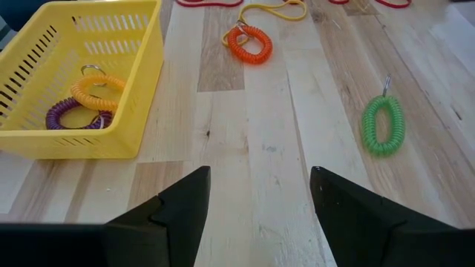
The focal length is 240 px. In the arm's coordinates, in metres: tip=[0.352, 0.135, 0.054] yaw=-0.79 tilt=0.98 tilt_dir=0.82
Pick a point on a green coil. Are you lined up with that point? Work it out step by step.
Green coil: pixel (381, 149)
Where the gripper would land, going straight down: (259, 218)
Offset right in the picture: about 0.098 m
Offset up in the picture: about 0.051 m
Picture right, in the arm's axes = (cos(yaw), sin(yaw)) = (cos(-0.79), sin(-0.79)) = (0.704, -0.710)
Picture up, in the arm's axes = (-sin(yaw), cos(yaw)) = (0.710, 0.704)
Move = offset right * picture right + offset up * picture up = 0.098 * (0.704, -0.710) + 0.051 * (0.710, 0.704) = (0.105, -0.034) m
Target = tip + move = (0.352, 0.135) + (0.105, -0.034) = (0.457, 0.101) m
Length of the move = sqrt(0.105^2 + (-0.034)^2) = 0.110 m
Lined up (within 0.02 m)? 0.110 >= 0.02, so no
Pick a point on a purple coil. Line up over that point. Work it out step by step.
Purple coil: pixel (67, 104)
Where the gripper would land, going straight down: (259, 218)
Offset right in the picture: about -0.167 m
Offset up in the picture: about 0.098 m
Picture right, in the arm's axes = (cos(yaw), sin(yaw)) = (cos(-0.79), sin(-0.79)) = (0.704, -0.710)
Picture up, in the arm's axes = (-sin(yaw), cos(yaw)) = (0.710, 0.704)
Move = offset right * picture right + offset up * picture up = -0.167 * (0.704, -0.710) + 0.098 * (0.710, 0.704) = (-0.048, 0.188) m
Target = tip + move = (0.352, 0.135) + (-0.048, 0.188) = (0.304, 0.323) m
Length of the move = sqrt((-0.048)^2 + 0.188^2) = 0.194 m
Lined up before the move (within 0.02 m)? 0.194 >= 0.02, so no
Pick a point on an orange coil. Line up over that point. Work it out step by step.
Orange coil: pixel (253, 58)
Where the gripper would land, going straight down: (259, 218)
Offset right in the picture: about 0.002 m
Offset up in the picture: about 0.158 m
Picture right, in the arm's axes = (cos(yaw), sin(yaw)) = (cos(-0.79), sin(-0.79)) = (0.704, -0.710)
Picture up, in the arm's axes = (-sin(yaw), cos(yaw)) = (0.710, 0.704)
Move = offset right * picture right + offset up * picture up = 0.002 * (0.704, -0.710) + 0.158 * (0.710, 0.704) = (0.114, 0.110) m
Target = tip + move = (0.352, 0.135) + (0.114, 0.110) = (0.466, 0.245) m
Length of the move = sqrt(0.114^2 + 0.110^2) = 0.158 m
Lined up before the move (within 0.02 m)? 0.158 >= 0.02, so no
